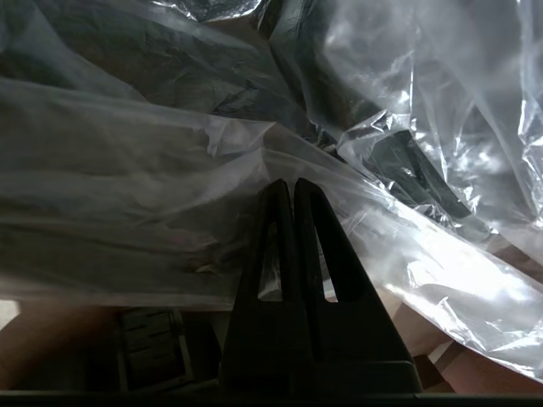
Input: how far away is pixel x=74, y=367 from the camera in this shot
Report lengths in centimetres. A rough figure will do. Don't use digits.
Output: forty-six centimetres
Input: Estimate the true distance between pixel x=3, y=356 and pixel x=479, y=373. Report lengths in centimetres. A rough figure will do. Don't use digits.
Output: one hundred twenty-four centimetres
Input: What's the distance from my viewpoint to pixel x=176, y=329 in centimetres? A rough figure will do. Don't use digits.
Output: forty-four centimetres
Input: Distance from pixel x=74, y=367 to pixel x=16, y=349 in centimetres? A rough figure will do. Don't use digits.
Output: eleven centimetres
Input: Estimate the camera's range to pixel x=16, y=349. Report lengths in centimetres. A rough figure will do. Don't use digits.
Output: fifty centimetres
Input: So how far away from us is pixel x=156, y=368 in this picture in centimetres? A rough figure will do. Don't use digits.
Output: forty-one centimetres
